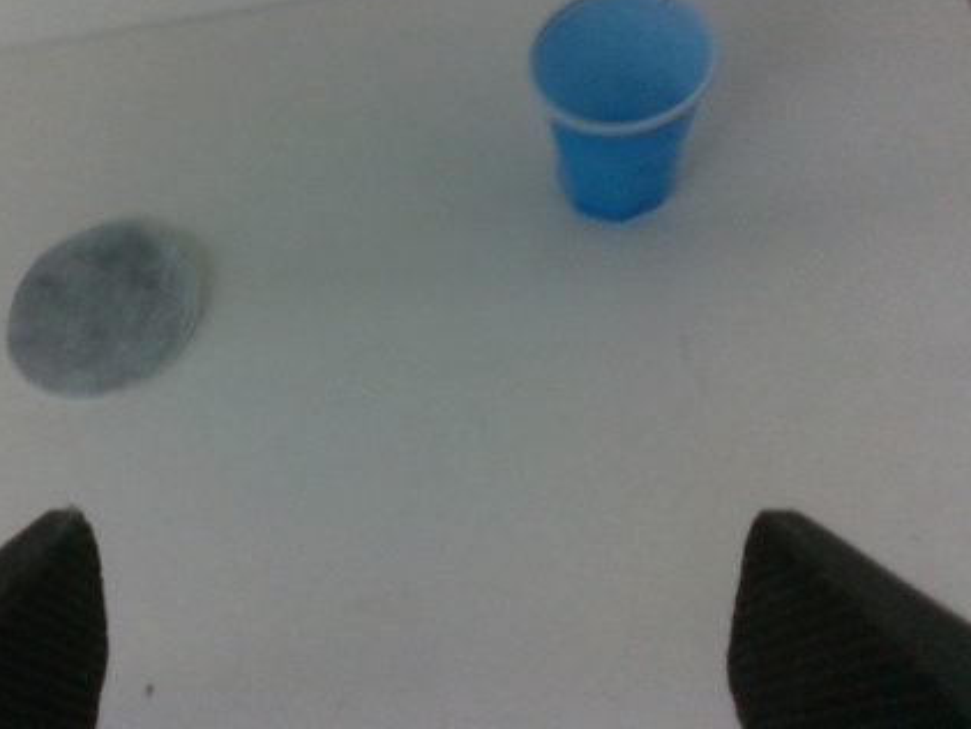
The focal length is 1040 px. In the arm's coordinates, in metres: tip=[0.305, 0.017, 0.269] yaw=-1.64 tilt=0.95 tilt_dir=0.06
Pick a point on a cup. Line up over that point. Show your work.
Cup: at (626, 44)
Where the gripper would land: below the picture
Offset right in the picture ≈ 0.069 m
Offset up in the picture ≈ 0.283 m
Picture right, in the arm's axes = (cos(yaw), sin(yaw)) = (cos(-1.64), sin(-1.64)) = (-0.069, -0.998)
Picture up, in the arm's axes = (-sin(yaw), cos(yaw)) = (0.998, -0.069)
Move = offset right × picture right + offset up × picture up = 0.069 × (-0.069, -0.998) + 0.283 × (0.998, -0.069) = (0.278, -0.088) m
Goal = tip + move = (0.305, 0.017) + (0.278, -0.088) = (0.583, -0.071) m
Distance to move = √(0.278² + (-0.088)²) = 0.292 m
Already lined up (within 0.02 m)? 0.292 ≥ 0.02, so no
